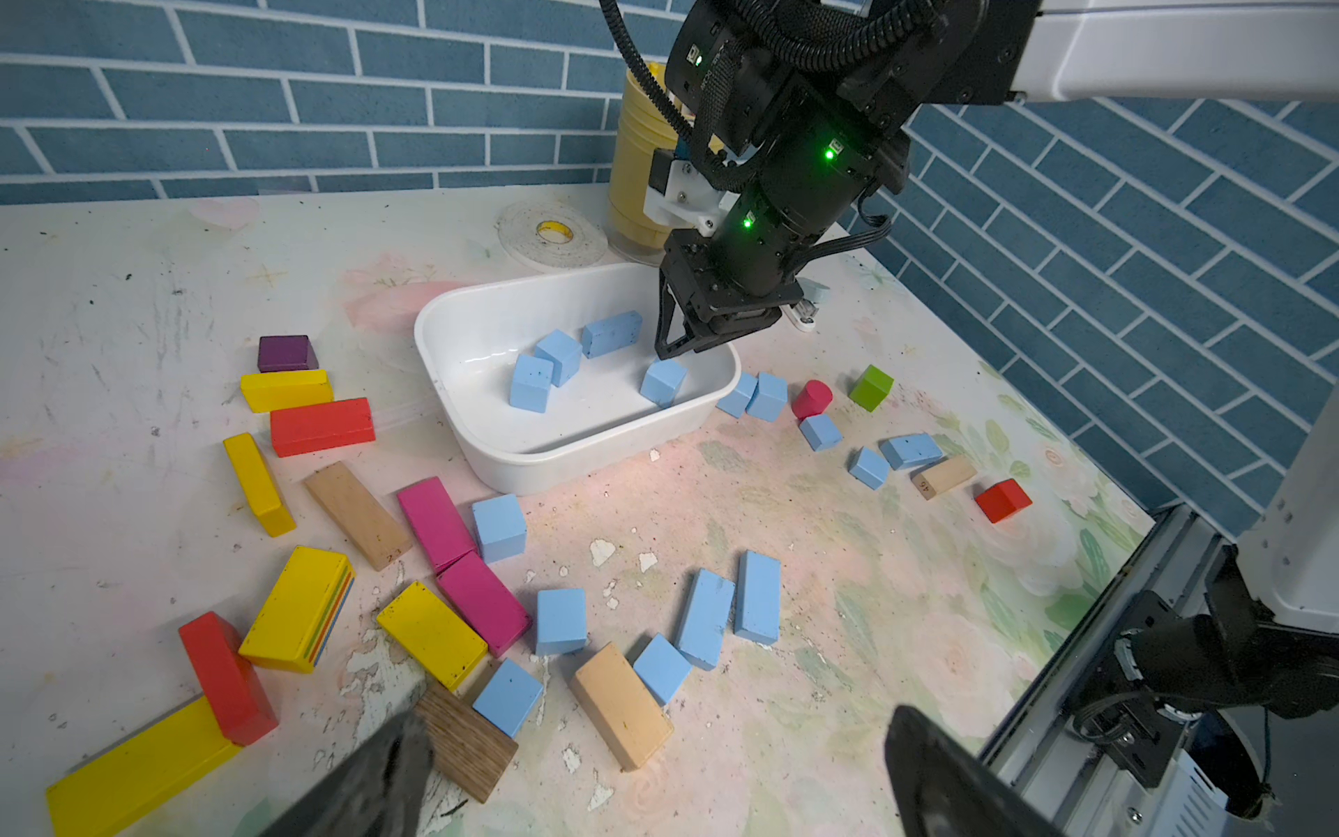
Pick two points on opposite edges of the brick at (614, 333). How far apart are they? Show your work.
Real span ≈ 6.2 cm
Edge pixels: (582, 343), (642, 325)
Apparent span = √((642 − 582)² + (343 − 325)²) = 63 px
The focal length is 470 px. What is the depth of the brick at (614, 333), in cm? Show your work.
Distance = focal length × real span ÷ apparent span = 470 × 6.2 ÷ 63 = 46.3 cm
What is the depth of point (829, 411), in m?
0.501
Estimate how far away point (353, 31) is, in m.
0.421
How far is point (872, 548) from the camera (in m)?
0.416
